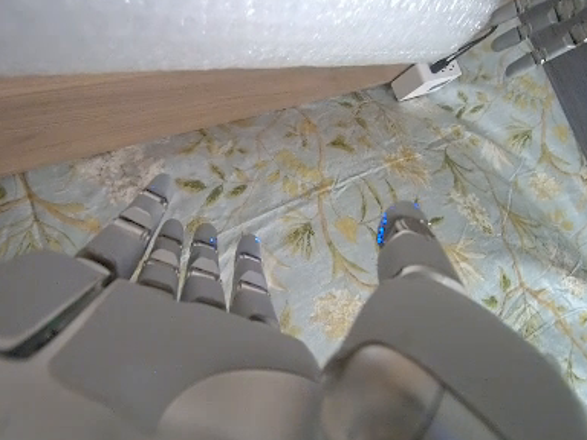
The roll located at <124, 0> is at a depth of 11 centimetres.
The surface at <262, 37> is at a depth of 16 centimetres.
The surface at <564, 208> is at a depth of 83 centimetres.
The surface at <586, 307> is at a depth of 72 centimetres.
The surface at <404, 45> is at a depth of 26 centimetres.
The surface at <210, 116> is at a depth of 52 centimetres.
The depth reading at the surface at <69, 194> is 42 centimetres.
